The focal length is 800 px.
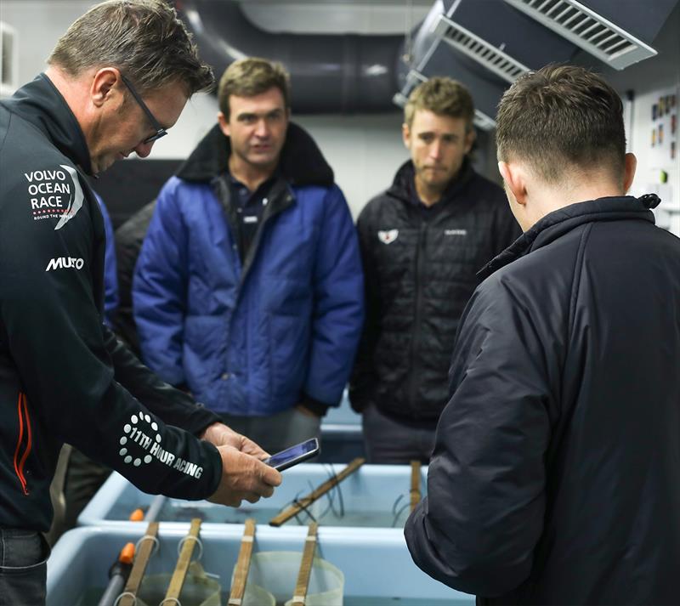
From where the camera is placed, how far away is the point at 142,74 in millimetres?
1423

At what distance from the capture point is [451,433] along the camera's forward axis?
1.11 m

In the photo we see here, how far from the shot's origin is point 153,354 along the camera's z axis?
265 cm

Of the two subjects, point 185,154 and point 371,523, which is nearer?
point 371,523

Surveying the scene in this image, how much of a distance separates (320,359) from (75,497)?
3.89 feet

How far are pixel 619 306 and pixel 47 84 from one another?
101 centimetres

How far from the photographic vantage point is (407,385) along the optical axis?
8.95ft

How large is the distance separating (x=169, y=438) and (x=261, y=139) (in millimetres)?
1406

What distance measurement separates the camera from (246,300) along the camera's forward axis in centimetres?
262

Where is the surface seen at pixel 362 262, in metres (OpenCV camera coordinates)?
(0.08, -0.15, 2.90)

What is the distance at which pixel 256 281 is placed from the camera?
262 centimetres

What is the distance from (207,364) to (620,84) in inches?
62.7

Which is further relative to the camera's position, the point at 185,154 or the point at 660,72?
the point at 185,154

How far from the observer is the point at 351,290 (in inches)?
106

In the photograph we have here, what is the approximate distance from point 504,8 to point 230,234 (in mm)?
1094

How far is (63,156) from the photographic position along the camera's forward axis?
1294 millimetres

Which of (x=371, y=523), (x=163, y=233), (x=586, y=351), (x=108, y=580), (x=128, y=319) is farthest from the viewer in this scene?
(x=128, y=319)

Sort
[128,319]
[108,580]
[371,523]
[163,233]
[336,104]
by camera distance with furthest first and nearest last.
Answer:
[336,104]
[128,319]
[163,233]
[371,523]
[108,580]

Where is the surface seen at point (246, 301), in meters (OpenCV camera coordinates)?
(-0.31, -0.01, 2.62)

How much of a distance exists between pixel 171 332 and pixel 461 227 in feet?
3.42

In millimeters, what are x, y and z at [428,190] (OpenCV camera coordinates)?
(314, -397, 2838)

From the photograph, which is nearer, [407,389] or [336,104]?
[407,389]

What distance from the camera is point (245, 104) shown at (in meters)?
2.63
